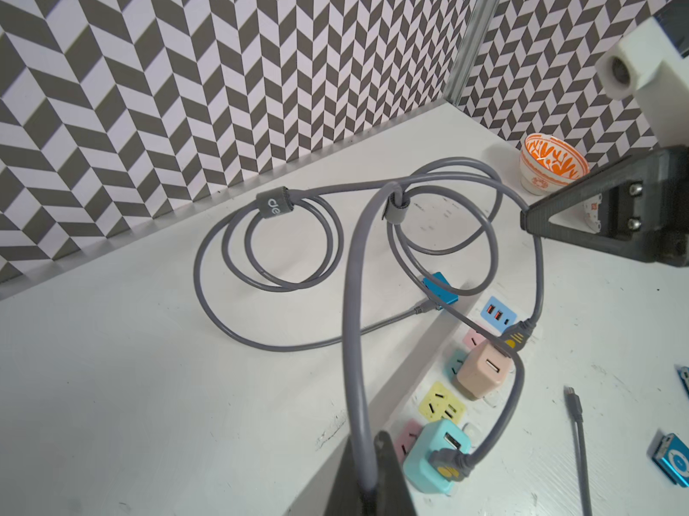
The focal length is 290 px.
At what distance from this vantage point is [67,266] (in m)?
0.331

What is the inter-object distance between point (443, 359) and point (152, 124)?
379 mm

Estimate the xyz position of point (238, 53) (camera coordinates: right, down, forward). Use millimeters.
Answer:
(-114, -208, 336)

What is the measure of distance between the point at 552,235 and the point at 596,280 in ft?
1.032

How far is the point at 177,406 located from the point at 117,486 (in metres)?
0.060

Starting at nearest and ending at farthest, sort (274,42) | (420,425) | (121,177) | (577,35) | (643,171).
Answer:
(643,171) < (420,425) < (121,177) < (274,42) < (577,35)

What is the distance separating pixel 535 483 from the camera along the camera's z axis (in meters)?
0.250

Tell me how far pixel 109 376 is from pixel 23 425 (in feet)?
0.196

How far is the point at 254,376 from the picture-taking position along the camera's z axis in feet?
0.906

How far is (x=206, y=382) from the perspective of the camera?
0.883 ft

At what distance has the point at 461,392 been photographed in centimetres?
27.6

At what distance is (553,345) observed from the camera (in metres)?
0.342

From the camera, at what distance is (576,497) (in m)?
0.247

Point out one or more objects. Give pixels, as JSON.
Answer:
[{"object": "grey cable", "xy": [350, 312]}]

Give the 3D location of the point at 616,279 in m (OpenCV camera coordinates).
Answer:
(0.413, 0.030, 0.425)

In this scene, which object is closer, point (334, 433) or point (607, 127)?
point (334, 433)

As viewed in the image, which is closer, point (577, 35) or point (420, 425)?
point (420, 425)

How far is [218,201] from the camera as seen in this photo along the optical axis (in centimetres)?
41.7
